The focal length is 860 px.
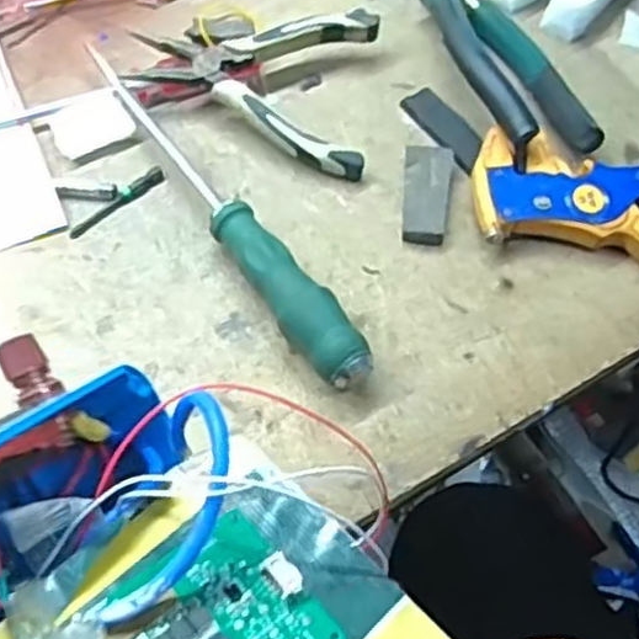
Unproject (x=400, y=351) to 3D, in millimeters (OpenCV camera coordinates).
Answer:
(43, 18, 451)

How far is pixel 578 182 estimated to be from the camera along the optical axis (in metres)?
0.48

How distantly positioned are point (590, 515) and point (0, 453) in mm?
977

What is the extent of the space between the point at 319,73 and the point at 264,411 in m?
0.23

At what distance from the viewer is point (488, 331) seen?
458 millimetres

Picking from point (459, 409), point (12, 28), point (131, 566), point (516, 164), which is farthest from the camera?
point (12, 28)

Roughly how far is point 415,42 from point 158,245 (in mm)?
213

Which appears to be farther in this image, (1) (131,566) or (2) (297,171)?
(2) (297,171)

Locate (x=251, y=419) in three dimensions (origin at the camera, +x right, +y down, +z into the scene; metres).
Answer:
(-0.034, 0.051, 0.428)

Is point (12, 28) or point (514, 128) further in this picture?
point (12, 28)

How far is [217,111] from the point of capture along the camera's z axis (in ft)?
1.71

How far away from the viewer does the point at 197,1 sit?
0.56 m

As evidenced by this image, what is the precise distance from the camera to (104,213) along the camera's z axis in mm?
483

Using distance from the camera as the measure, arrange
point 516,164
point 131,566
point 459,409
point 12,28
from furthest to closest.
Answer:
point 12,28 → point 516,164 → point 459,409 → point 131,566

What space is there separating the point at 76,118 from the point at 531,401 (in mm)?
302

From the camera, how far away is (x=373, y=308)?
0.46 meters

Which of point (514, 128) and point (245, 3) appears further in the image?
point (245, 3)

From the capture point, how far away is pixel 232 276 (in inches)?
18.40

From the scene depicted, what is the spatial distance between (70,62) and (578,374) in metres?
0.35

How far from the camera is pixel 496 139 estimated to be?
1.617 feet

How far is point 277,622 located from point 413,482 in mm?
181

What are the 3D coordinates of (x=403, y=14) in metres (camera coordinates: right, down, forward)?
(0.053, -0.192, 0.567)

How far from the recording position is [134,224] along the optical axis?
480 millimetres
